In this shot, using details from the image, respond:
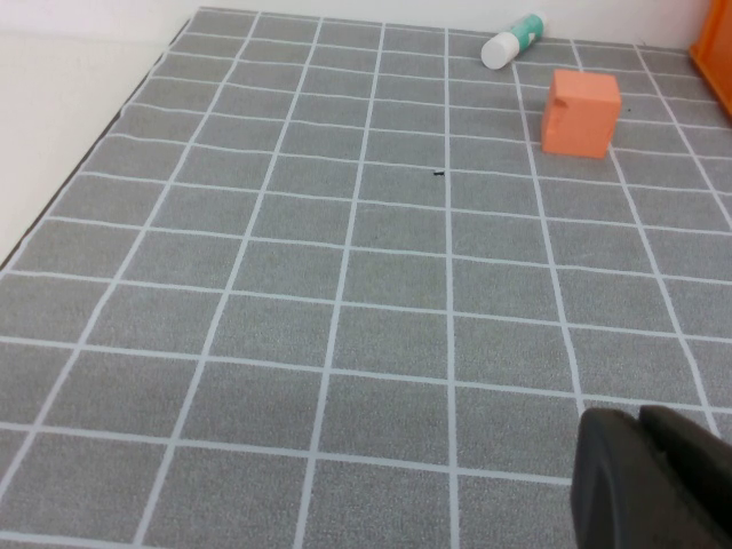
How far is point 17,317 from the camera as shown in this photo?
0.29m

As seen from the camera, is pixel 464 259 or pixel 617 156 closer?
pixel 464 259

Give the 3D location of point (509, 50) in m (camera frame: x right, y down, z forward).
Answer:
(0.103, -0.164, 0.500)

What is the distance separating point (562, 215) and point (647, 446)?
29.0 centimetres

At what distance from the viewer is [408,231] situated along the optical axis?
0.35 m

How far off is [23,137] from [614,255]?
1.211 ft

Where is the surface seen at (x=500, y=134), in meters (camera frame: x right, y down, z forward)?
(0.084, -0.090, 0.434)

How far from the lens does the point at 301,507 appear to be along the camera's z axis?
231mm

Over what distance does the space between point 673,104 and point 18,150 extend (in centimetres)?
43.2

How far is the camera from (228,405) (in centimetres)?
26.2

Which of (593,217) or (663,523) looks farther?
(593,217)

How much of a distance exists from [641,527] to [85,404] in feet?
0.75

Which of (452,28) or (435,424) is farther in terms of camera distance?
(452,28)

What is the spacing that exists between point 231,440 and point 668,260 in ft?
0.75

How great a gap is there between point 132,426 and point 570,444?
16.1 cm

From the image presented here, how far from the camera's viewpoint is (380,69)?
1.644 ft

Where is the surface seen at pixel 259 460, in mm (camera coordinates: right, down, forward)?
(-39, 65, 245)

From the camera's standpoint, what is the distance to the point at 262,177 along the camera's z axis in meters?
0.39

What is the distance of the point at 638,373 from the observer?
283mm

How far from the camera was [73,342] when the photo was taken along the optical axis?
0.28 m

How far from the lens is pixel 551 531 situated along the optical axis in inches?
8.99

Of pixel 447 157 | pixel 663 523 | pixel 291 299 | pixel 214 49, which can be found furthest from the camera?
pixel 214 49

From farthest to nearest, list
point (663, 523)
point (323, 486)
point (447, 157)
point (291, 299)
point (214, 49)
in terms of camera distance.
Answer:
1. point (214, 49)
2. point (447, 157)
3. point (291, 299)
4. point (323, 486)
5. point (663, 523)
